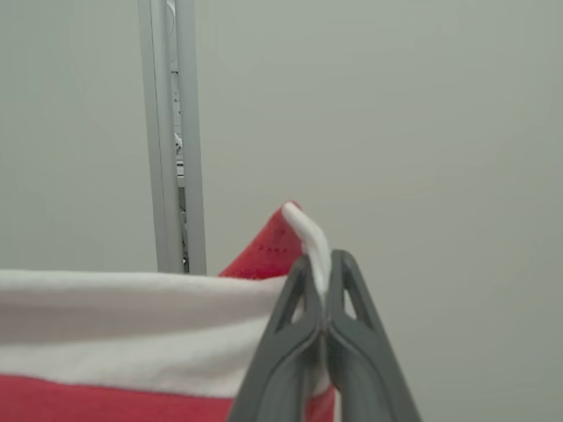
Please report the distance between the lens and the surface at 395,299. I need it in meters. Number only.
0.596

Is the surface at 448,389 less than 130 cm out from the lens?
Yes

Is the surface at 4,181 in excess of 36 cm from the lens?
Yes

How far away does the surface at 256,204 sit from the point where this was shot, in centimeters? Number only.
56.4

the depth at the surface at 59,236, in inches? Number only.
27.5

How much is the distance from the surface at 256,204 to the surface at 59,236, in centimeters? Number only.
34.2

